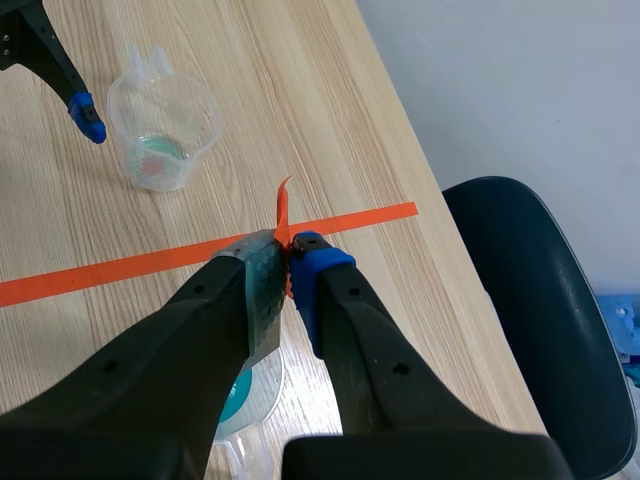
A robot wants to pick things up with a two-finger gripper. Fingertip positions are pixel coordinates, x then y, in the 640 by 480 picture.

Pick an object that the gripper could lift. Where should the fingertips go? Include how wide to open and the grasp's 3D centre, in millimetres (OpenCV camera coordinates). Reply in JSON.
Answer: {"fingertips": [[98, 93], [141, 111]], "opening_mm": 38, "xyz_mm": [-185, -122, 349]}

